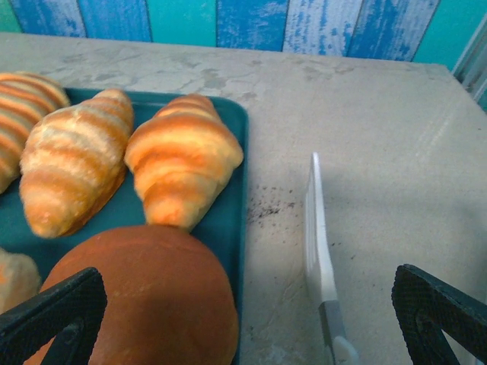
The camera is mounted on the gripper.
How far must the arm move sideways so the gripper is aligned with the bun at (137,303)? No need to be exact. Answer: 0.04 m to the left
Which way, and how far, should the hand shift sideways to be centered on the white knife at (318,243)? No need to be exact. Answer: 0.04 m to the right
Wrist camera view: which way, up or down, to aim the gripper at the bun at (137,303)? Answer: down
